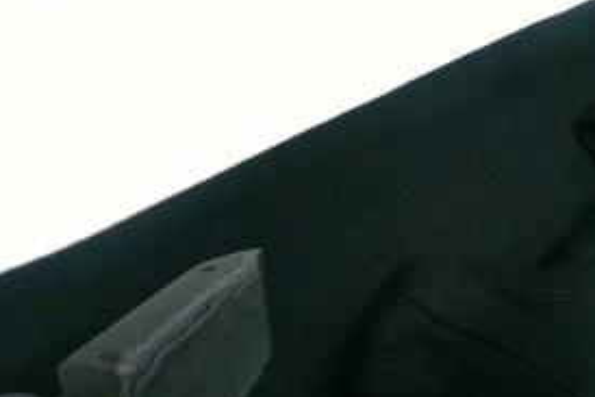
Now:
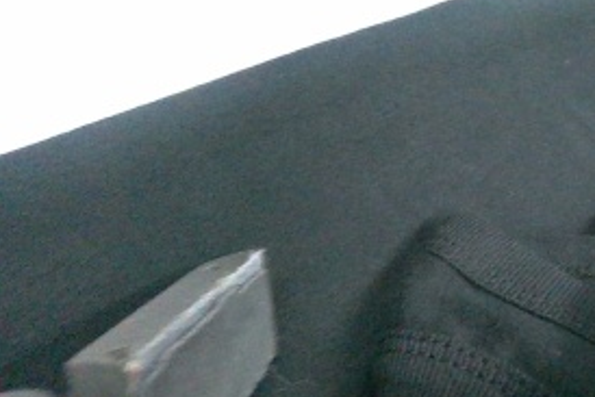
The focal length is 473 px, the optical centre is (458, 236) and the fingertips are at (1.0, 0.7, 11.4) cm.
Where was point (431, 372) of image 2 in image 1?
[392, 385]
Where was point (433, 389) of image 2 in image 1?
out of view
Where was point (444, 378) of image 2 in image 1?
[402, 389]
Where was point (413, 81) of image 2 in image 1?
[389, 150]
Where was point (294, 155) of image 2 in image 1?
[291, 220]
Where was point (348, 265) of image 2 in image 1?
[336, 306]
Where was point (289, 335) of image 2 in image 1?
[290, 362]
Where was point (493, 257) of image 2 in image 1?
[448, 293]
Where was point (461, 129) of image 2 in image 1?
[431, 185]
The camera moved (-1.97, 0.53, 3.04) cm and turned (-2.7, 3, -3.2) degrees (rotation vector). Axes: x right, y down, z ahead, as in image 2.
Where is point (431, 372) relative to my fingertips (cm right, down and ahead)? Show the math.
Same point in image 1: (392, 385)
Lens distortion: small
With the camera's turn undone = (392, 385) rotated by (2.7, -3, 3.2) degrees = (360, 358)
Parallax in x = 360 - 431 = -71 px
Pixels from centre = 360 - 458 = -98 px
Depth = (focal length × move right - pixels from centre × move ahead) / parallax = (473 × (-1.97) - (-98) × 3.04) / (-71) = (-931.81 - (-297.92)) / (-71) = -633.89 / (-71) = 8.9 cm
Right of the camera = (x - centre x) × depth / focal length = (431 - 458) × 8.9 / 473 = -0.5 cm
Down from the camera = (y - centre y) × depth / focal length = (372 - 236) × 8.9 / 473 = 2.6 cm
Offset = (right, down, depth) - fingertips = (-0.5, 2.6, 8.9) - (1.0, 0.7, 11.4) = (-1.5, 1.9, -2.5) cm
If I closed now, would that point be between the fingertips? maybe
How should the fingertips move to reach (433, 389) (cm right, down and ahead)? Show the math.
Same point in image 1: out of view, so can't triangulate
Depth ≈ 9.5 cm
Right of the camera = (x - centre x) × depth / focal length = (433 - 458) × 9.5 / 473 = -0.5 cm
Down from the camera = (y - centre y) × depth / focal length = (389 - 236) × 9.5 / 473 = 3.1 cm
Offset = (right, down, depth) - fingertips = (-0.5, 3.1, 9.5) - (1.0, 0.7, 11.4) = (-1.5, 2.4, -1.9) cm
If I closed now, would that point be between the fingertips? maybe
